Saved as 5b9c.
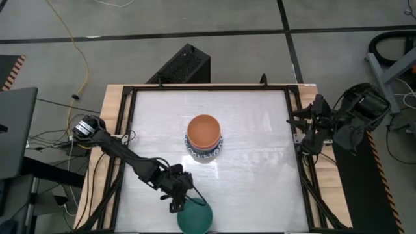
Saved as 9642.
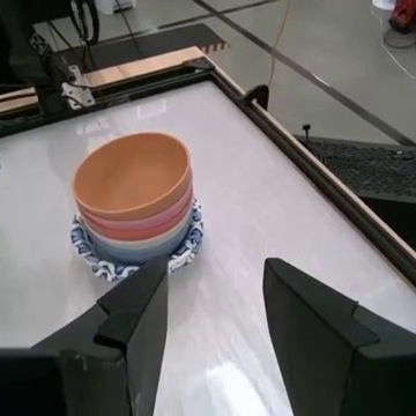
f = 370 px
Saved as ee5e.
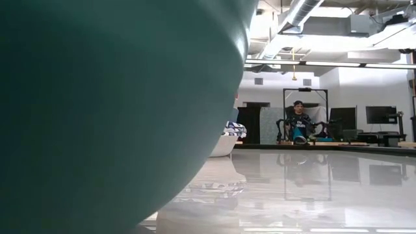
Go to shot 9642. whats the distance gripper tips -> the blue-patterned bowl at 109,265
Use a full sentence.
From the end effector fingertips to the blue-patterned bowl at 109,265 it is 14.9 inches.
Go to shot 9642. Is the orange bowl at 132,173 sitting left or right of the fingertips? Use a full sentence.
With respect to the fingers, the orange bowl at 132,173 is located on the left.
